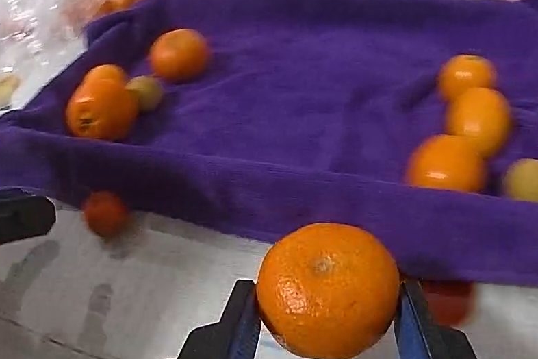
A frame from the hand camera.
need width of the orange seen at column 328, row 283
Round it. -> 0.04 m.
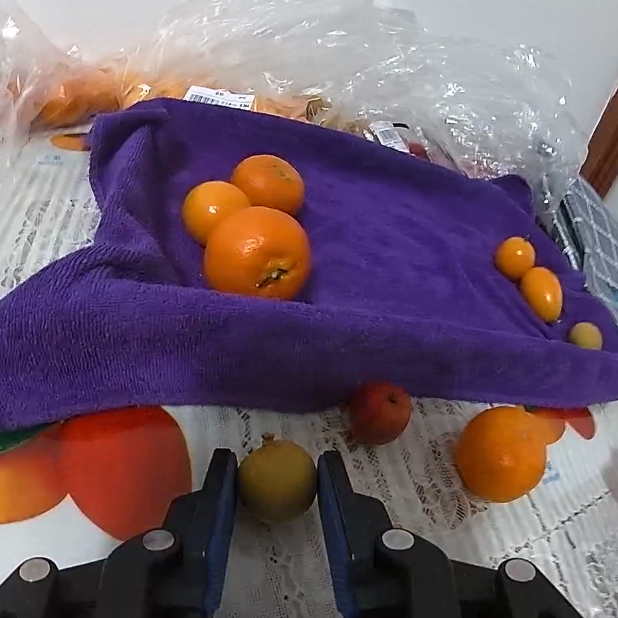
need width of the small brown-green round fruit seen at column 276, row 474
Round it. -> 0.02 m.
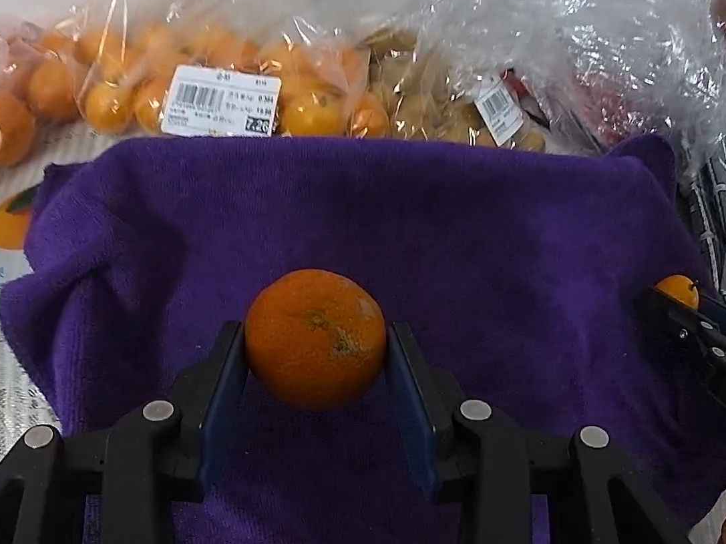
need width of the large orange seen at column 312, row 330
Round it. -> 0.04 m.
